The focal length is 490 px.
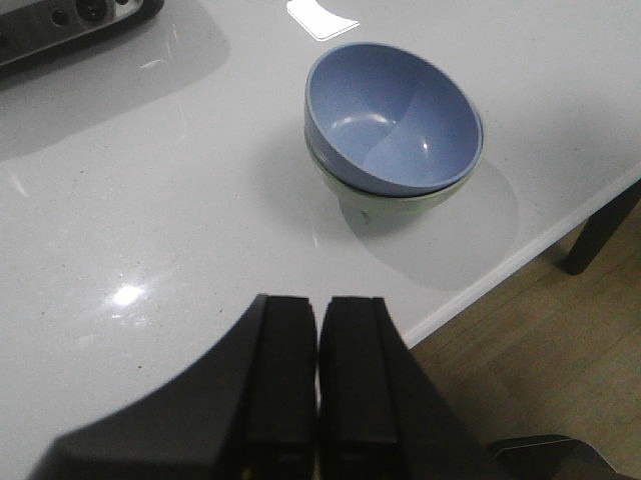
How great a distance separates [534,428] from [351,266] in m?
0.852

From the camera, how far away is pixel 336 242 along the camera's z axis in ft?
1.238

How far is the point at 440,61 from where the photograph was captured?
19.12 inches

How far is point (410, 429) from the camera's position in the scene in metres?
0.072

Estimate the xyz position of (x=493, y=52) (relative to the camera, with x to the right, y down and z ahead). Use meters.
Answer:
(0.170, -0.164, 0.490)

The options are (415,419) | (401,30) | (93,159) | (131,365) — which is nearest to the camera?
(415,419)

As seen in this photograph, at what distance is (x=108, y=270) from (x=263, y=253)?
116 mm

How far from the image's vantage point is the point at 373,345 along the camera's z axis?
0.094 metres

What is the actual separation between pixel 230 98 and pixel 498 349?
2.901 feet

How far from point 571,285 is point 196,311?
106.6cm

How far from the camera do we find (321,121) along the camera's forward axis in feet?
1.258

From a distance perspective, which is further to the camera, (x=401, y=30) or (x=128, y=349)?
(x=401, y=30)

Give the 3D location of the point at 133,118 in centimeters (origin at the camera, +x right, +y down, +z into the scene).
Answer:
(-17.3, -9.1, 45.4)

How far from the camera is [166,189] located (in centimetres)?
40.9

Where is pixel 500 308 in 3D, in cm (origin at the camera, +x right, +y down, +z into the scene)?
(41.4, 21.0, 114.2)

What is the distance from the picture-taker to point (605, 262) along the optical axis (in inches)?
47.10

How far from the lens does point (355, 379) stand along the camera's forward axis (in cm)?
8.3

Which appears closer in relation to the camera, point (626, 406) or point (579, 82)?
point (579, 82)

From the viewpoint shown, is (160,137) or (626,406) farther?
(626,406)

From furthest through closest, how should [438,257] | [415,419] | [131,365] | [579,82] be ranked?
1. [579,82]
2. [438,257]
3. [131,365]
4. [415,419]

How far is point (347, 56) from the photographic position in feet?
1.234

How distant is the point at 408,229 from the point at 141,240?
20.7 cm

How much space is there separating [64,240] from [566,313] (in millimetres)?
1084
